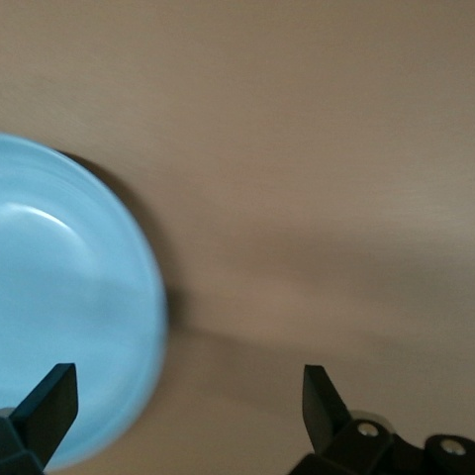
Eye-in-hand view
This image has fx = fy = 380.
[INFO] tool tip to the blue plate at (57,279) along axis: 2.9 in
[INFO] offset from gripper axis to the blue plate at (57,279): Left: 3.4 in / up: 1.3 in
